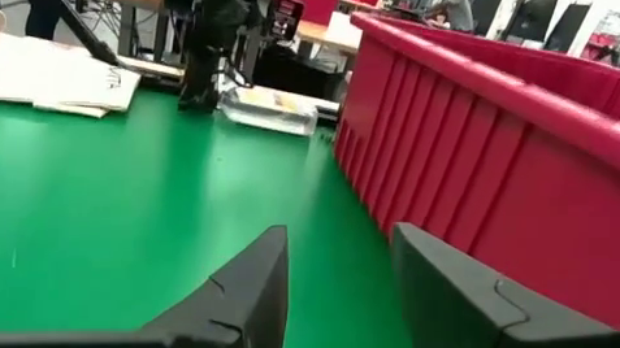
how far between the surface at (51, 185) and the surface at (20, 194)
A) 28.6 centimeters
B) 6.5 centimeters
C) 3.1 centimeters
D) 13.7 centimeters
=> C) 3.1 centimeters
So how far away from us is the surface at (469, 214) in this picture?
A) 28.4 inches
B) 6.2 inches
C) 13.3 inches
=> C) 13.3 inches
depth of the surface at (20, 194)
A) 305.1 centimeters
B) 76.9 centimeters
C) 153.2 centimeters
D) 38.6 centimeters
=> D) 38.6 centimeters
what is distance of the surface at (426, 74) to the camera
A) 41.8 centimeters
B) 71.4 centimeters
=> A) 41.8 centimeters
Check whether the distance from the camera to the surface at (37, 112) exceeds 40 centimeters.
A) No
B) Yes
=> B) Yes
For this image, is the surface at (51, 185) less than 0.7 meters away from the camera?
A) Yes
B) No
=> A) Yes
